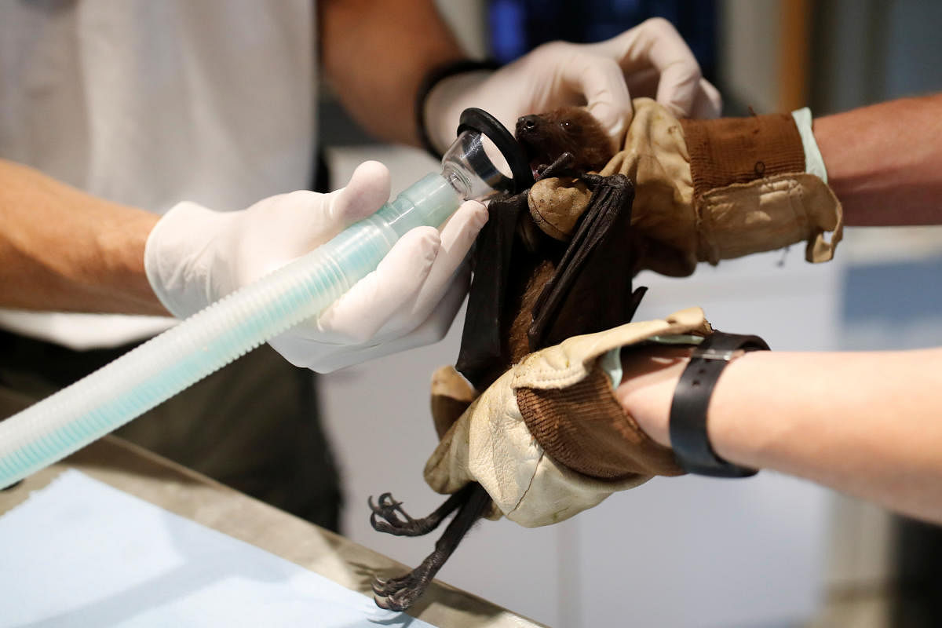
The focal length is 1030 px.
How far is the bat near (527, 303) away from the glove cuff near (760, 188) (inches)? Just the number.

6.0

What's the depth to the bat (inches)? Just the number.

21.8

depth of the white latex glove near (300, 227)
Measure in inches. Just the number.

21.7

